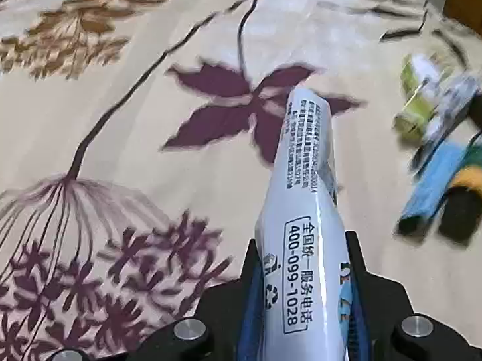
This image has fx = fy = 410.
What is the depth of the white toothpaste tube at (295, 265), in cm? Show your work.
Real size ≈ 2.3 cm
Edge pixels: (261, 265), (349, 266)
Size in the image = sqrt((349 - 261)^2 + (266 - 265)^2) = 88 px
Depth = focal length * real size / size in the image = 410 * 2.3 / 88 = 10.7 cm
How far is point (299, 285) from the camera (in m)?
0.096
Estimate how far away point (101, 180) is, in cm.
19.3
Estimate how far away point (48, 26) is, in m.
0.314
